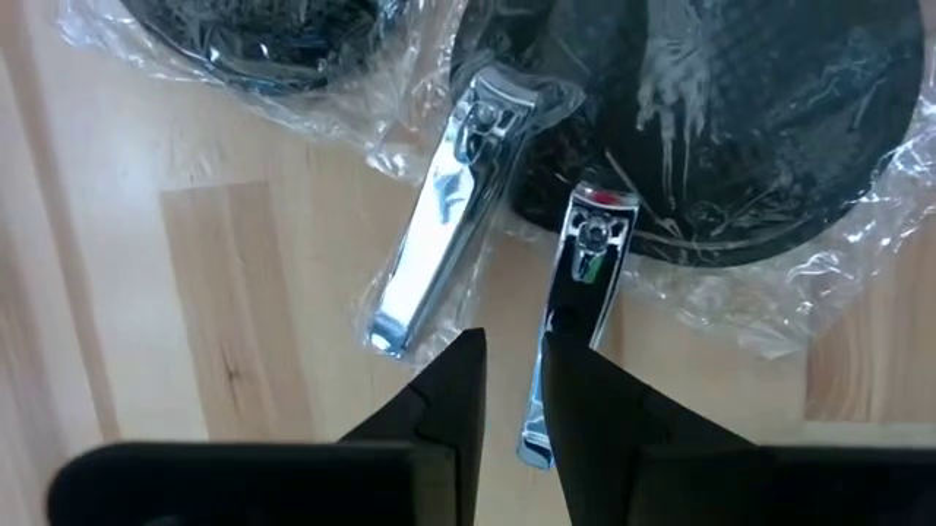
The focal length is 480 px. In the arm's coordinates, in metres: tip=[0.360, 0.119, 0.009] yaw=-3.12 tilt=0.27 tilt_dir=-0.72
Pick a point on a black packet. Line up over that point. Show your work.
Black packet: pixel (761, 119)
Going straight down, the gripper lands at: (522, 321)
Offset right in the image ≈ 0.050 m
Offset up in the image ≈ 0.050 m
Image right, in the arm's axes = (cos(yaw), sin(yaw)) = (cos(-3.12), sin(-3.12)) = (-1.000, -0.022)
Image up, in the arm's axes = (-sin(yaw), cos(yaw)) = (0.022, -1.000)
Move = offset right * image right + offset up * image up = 0.050 * (-1.000, -0.022) + 0.050 * (0.022, -1.000) = (-0.049, -0.051) m
Target = tip + move = (0.360, 0.119) + (-0.049, -0.051) = (0.311, 0.068) m
Distance to move = sqrt((-0.049)^2 + (-0.051)^2) = 0.071 m
Lined up before the move (within 0.02 m)? 0.071 >= 0.02, so no
